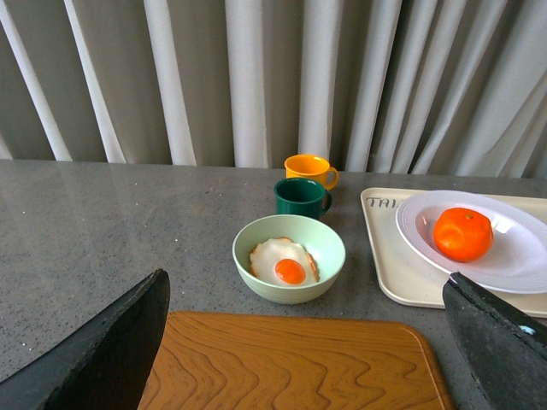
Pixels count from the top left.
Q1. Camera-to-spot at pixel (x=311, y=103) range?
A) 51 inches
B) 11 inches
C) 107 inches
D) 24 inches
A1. D)

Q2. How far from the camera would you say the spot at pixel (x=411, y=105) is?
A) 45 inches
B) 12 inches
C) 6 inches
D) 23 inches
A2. D)

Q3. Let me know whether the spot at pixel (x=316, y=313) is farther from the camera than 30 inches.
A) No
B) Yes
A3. A)

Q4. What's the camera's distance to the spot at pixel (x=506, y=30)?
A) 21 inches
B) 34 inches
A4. A)

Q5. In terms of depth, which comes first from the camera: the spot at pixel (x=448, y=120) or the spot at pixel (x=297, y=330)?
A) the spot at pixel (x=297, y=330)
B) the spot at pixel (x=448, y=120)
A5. A)

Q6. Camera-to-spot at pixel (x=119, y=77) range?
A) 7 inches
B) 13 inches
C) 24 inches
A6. C)

